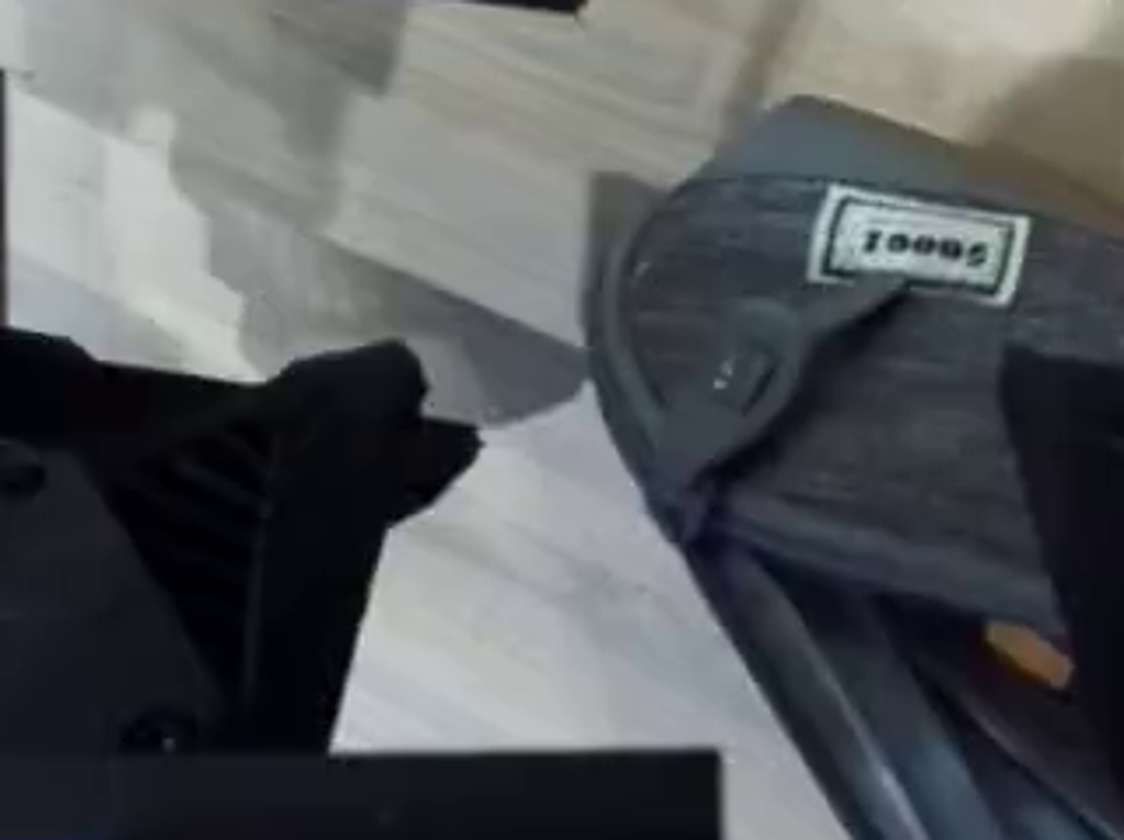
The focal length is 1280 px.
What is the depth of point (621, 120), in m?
0.287
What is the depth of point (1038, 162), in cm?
26.0
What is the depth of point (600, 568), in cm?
32.2
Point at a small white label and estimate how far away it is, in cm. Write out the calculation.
Location: (940, 246)
Edge pixels: (812, 231), (1024, 257)
Size in the image = sqrt((1024 - 812)^2 + (257 - 231)^2) = 214 px
Real size ≈ 3.8 cm
Depth = focal length * real size / size in the image = 1280 * 3.8 / 214 = 22.7 cm
